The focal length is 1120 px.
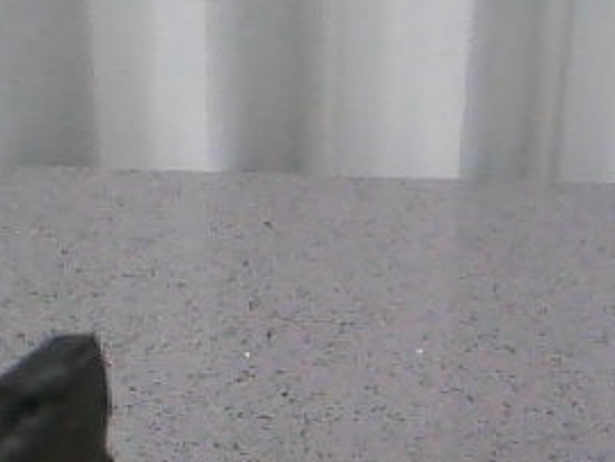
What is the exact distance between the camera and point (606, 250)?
596 mm

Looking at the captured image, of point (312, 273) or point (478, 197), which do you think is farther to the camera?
point (478, 197)

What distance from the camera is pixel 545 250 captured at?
0.59 meters

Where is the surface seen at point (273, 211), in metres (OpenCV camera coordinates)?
(-0.019, -0.011, 0.633)

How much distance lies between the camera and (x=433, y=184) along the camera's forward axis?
675 millimetres

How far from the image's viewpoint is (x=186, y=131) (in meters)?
0.69

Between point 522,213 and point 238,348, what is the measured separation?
21.6cm

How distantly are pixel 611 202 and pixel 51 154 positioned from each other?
13.42 inches

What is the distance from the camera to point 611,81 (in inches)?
26.11

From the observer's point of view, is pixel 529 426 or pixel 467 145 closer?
pixel 529 426

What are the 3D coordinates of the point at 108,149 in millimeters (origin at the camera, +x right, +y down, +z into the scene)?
(-122, -50, 705)

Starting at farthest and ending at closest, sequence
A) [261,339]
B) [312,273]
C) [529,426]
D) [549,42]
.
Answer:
[549,42] > [312,273] > [261,339] > [529,426]

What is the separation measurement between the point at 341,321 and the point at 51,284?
0.457 feet

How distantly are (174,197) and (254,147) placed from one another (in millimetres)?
73

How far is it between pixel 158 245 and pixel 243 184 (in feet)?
0.31

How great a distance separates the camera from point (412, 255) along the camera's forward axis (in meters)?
0.58

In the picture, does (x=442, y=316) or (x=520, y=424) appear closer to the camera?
(x=520, y=424)

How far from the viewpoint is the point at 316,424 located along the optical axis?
448 mm

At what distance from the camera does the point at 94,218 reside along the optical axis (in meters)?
0.62

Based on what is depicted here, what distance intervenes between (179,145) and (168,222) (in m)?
0.10

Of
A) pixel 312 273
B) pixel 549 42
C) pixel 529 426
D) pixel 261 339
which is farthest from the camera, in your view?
pixel 549 42

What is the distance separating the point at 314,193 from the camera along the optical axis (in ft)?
2.16

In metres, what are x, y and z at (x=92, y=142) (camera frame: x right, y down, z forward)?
(-0.131, -0.055, 0.705)
